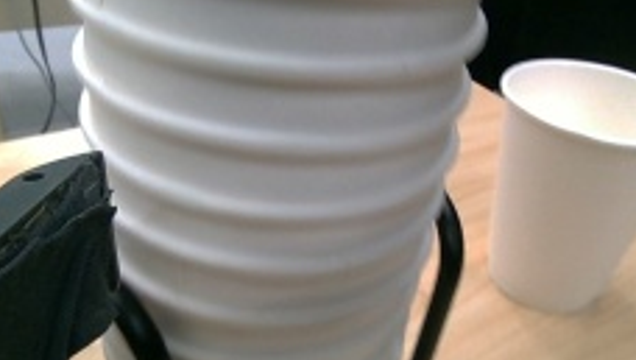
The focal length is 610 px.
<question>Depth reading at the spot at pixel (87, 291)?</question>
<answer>Approximately 9 centimetres.</answer>
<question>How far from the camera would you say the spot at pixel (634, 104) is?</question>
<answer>Approximately 30 centimetres.</answer>
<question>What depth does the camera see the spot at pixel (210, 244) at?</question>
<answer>Approximately 12 centimetres.</answer>
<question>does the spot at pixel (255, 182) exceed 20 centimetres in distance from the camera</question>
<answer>Nope.</answer>
